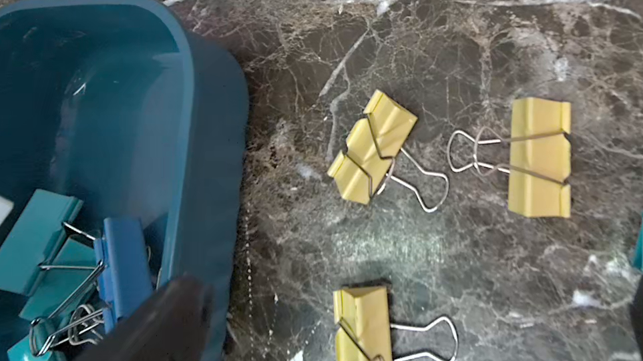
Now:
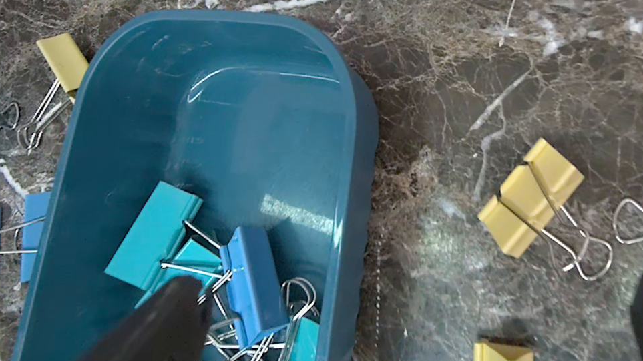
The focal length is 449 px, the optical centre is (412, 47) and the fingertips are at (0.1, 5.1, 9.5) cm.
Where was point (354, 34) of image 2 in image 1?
[210, 26]
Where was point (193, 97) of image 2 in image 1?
[65, 107]
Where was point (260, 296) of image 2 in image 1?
[125, 279]
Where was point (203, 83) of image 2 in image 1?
[69, 89]
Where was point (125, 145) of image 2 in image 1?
out of view
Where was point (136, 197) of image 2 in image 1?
[15, 210]
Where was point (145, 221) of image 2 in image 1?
[21, 229]
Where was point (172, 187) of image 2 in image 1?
[51, 193]
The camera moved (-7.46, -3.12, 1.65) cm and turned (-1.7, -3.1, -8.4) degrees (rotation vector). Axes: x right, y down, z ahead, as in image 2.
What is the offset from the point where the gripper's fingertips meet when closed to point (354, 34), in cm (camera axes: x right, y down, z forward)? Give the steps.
Same point in image 1: (210, 26)
Lens distortion: small
Without the rotation = (210, 26) rotated by (1.7, 3.1, 8.4) degrees = (244, -14)
Shift in x = 244 − 354 = -110 px
Pixels from centre = 244 − 412 = -168 px
Depth = (focal length × move right − pixels from centre × move ahead) / shift = (449 × (-7.46) − (-168) × 1.65) / (-110) = (-3349.54 − (-277.2)) / (-110) = -3072.34 / (-110) = 27.9 cm
Right of the camera = (x − centre x) × depth / focal length = (354 − 412) × 27.9 / 449 = -3.6 cm
Down from the camera = (y − centre y) × depth / focal length = (34 − 47) × 27.9 / 449 = -0.8 cm
From the fingertips = (right, down, depth) − fingertips = (-3.6, -0.8, 27.9) − (0.1, 5.1, 9.5) = (-3.7, -5.9, 18.4) cm
Would the fingertips close on that exact spot? no
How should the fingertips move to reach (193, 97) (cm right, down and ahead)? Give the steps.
Same point in image 1: (65, 107)
Lens distortion: small
Without the rotation = (65, 107) rotated by (1.7, 3.1, 8.4) degrees = (99, 44)
Shift in x = 99 − 193 = -94 px
Pixels from centre = 99 − 412 = -313 px
Depth = (focal length × move right − pixels from centre × move ahead) / shift = (449 × (-7.46) − (-313) × 1.65) / (-94) = (-3349.54 − (-516.45)) / (-94) = -2833.09 / (-94) = 30.1 cm
Right of the camera ≈ -14.7 cm
Down from the camera ≈ 3.2 cm
From the fingertips = (right, down, depth) − fingertips = (-14.7, 3.2, 30.1) − (0.1, 5.1, 9.5) = (-14.8, -1.9, 20.6) cm
Would the fingertips close on that exact spot? no
